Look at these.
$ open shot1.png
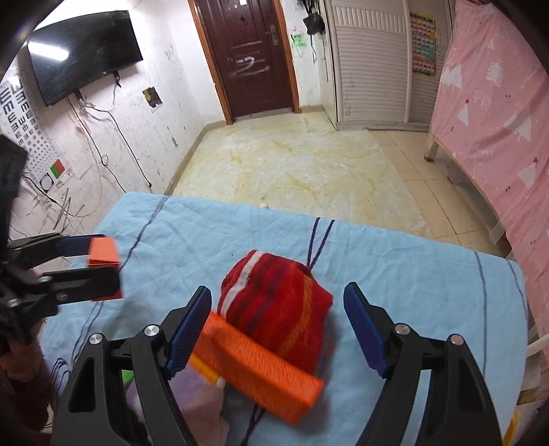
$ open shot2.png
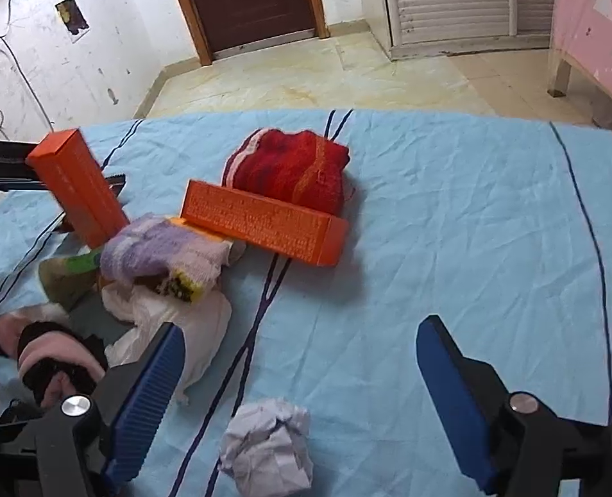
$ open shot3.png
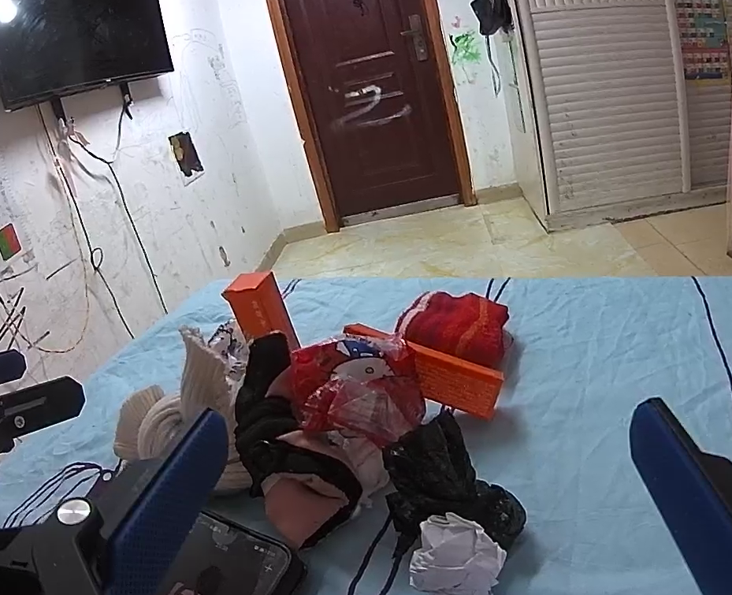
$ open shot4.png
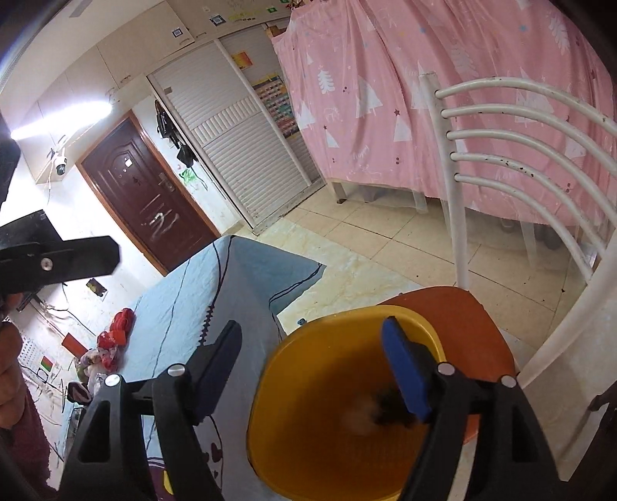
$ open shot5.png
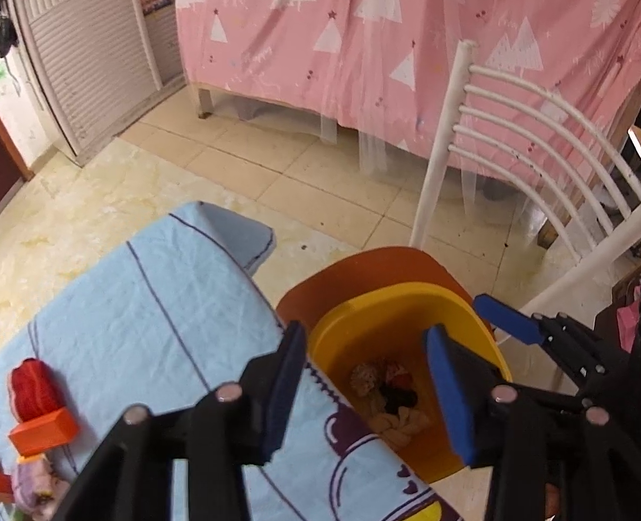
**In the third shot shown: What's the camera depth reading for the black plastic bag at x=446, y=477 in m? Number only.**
0.177

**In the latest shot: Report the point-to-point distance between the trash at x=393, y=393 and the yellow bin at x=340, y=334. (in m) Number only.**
0.185

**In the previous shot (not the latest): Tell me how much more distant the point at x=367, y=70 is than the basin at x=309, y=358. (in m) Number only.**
0.585

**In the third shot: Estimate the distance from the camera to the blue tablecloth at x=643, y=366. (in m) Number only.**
0.256

